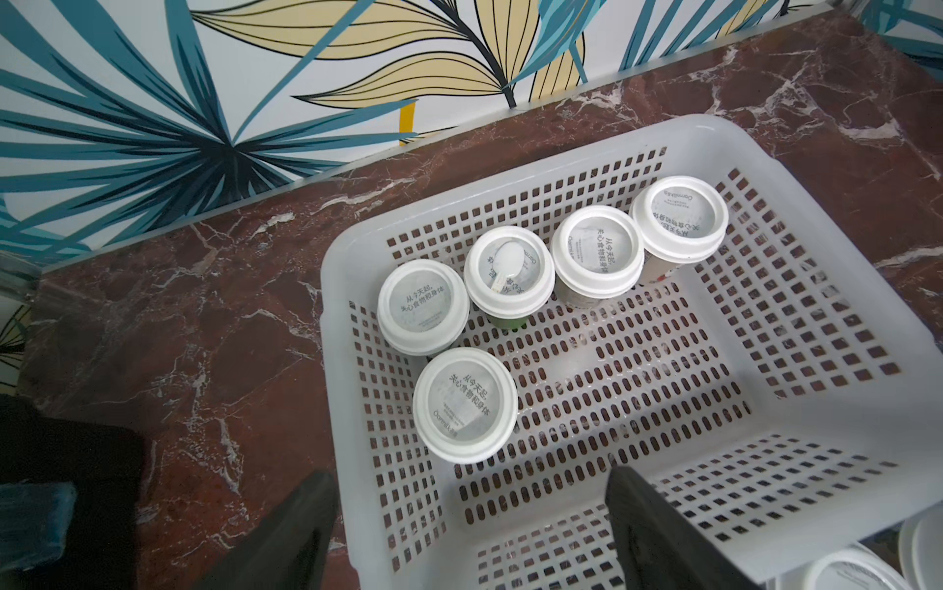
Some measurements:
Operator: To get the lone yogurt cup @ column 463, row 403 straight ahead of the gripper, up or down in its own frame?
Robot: Move down.
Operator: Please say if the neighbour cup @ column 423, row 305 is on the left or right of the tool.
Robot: Hmm, left.
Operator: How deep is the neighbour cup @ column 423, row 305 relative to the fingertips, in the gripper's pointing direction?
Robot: 15.9 centimetres from the fingertips.
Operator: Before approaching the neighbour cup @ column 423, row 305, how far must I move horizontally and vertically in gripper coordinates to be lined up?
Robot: It's 3.6 centimetres left and 3.3 centimetres down.
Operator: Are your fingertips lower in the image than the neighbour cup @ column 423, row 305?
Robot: Yes.
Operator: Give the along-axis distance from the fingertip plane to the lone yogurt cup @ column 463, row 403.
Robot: 10.9 centimetres in the pointing direction.
